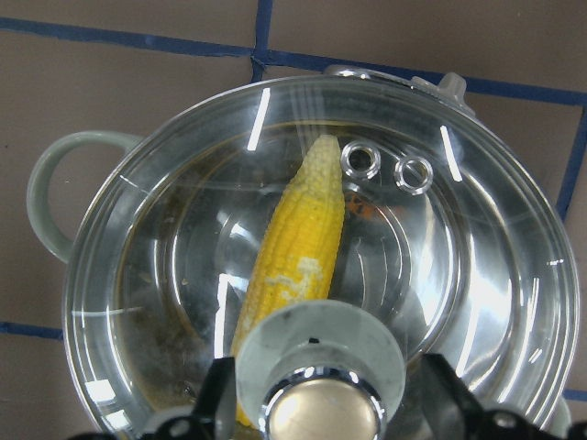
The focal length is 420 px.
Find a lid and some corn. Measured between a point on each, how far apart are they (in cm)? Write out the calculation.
Lid: pixel (455, 256), depth ≈ 25.4 cm
Corn: pixel (296, 258), depth ≈ 24.3 cm
Gap in the image plane ≈ 9.5 cm
Depth gap = 25.4 - 24.3 = 1.1 cm
Straight-line distance = √(gap in the image plane² + depth gap²) = √(9.5² + 1.1²) = 9.6 cm
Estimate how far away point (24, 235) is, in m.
0.34
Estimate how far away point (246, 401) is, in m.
0.16
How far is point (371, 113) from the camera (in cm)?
19.8
